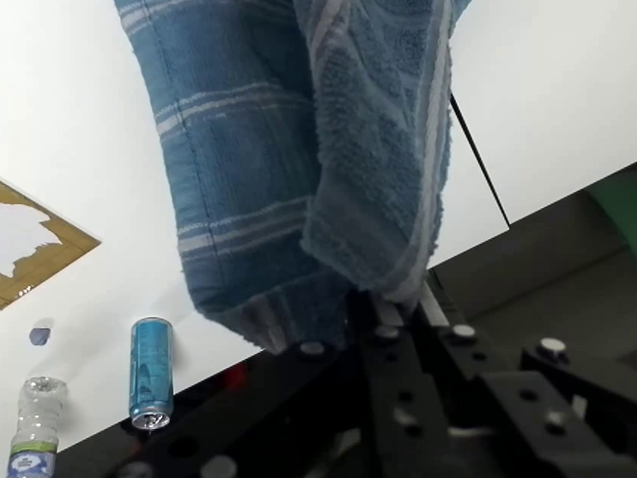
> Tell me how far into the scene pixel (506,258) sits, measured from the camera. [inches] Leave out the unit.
61.3
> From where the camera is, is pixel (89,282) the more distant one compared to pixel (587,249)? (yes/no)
no
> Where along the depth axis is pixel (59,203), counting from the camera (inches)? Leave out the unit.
24.8
